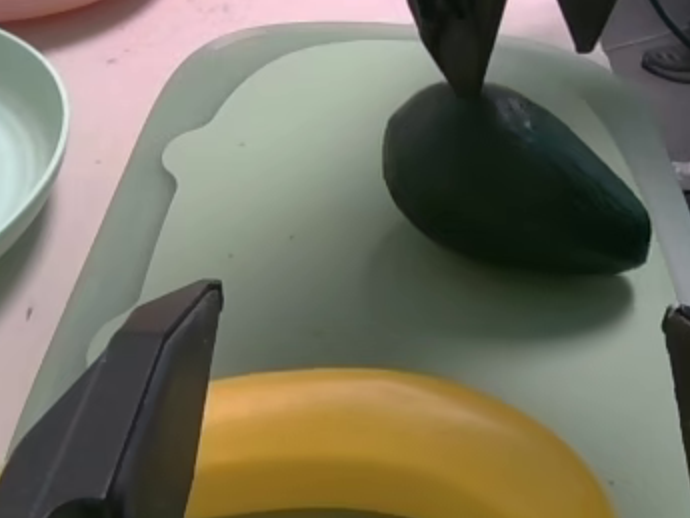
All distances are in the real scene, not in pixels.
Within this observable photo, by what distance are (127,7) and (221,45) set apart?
0.218 feet

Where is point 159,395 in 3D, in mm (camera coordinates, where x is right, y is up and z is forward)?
(-22, -16, 95)

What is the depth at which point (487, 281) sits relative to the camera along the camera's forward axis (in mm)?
282

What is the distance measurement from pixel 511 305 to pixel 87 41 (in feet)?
0.840

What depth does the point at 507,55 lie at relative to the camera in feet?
1.315

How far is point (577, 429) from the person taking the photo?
0.772 ft

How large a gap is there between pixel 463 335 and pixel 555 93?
0.163m

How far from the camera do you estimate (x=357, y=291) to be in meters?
0.277

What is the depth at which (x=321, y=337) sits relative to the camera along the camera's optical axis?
0.262 m

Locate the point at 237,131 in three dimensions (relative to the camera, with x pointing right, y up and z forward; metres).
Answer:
(-0.047, 0.055, 0.346)

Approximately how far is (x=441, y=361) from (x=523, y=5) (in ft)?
0.884

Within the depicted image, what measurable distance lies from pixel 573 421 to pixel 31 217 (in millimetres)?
191

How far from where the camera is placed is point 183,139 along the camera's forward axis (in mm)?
341

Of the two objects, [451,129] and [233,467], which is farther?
[451,129]

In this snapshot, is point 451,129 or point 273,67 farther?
point 273,67

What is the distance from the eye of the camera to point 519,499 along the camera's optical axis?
0.630ft

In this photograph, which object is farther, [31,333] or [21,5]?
[21,5]

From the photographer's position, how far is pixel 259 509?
0.662ft

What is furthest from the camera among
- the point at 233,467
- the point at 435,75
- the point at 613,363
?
the point at 435,75

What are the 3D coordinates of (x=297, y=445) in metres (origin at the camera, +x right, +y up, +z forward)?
(-0.012, -0.047, 0.197)

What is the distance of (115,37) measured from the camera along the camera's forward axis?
40.3 cm

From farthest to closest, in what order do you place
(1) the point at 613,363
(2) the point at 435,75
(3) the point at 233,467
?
(2) the point at 435,75, (1) the point at 613,363, (3) the point at 233,467

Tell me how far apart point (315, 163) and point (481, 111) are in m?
0.089
